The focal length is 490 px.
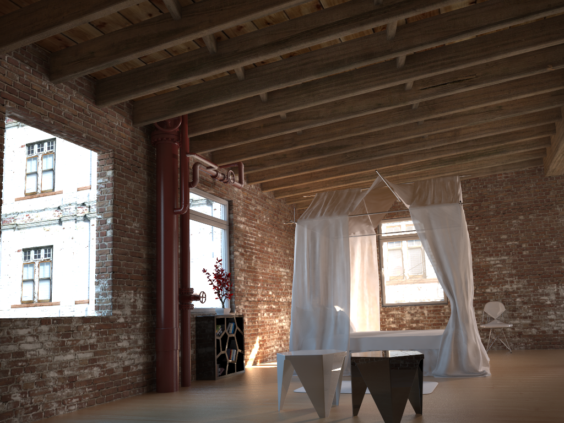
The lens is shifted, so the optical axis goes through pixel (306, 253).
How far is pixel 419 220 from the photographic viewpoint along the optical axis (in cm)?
622

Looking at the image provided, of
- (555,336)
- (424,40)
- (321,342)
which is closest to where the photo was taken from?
(424,40)

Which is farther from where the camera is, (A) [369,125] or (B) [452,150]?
(B) [452,150]

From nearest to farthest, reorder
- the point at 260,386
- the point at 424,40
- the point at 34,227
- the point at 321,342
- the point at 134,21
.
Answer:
1. the point at 134,21
2. the point at 424,40
3. the point at 260,386
4. the point at 321,342
5. the point at 34,227

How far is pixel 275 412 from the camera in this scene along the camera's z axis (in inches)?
162

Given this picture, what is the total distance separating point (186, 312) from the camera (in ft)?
19.7

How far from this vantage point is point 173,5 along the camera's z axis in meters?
3.94

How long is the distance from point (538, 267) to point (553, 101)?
357 centimetres

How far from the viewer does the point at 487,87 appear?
19.9 ft

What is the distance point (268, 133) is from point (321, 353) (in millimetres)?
3478

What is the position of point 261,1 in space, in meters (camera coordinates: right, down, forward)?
(-0.37, -2.01, 3.87)

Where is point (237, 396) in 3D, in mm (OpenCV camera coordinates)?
(-702, 1475, 5018)

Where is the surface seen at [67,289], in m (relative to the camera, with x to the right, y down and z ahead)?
(-9.28, 1.42, 18.90)

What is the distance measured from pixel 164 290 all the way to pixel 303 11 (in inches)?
130

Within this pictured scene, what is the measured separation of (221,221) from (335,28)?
3.98 meters

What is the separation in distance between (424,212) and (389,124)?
1282mm

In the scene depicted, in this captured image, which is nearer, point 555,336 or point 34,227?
point 555,336

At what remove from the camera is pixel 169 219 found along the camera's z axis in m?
5.74

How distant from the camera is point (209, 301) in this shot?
280 inches

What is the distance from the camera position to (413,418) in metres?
3.64

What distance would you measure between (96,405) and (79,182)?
16.7 metres

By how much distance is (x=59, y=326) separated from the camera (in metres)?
4.47
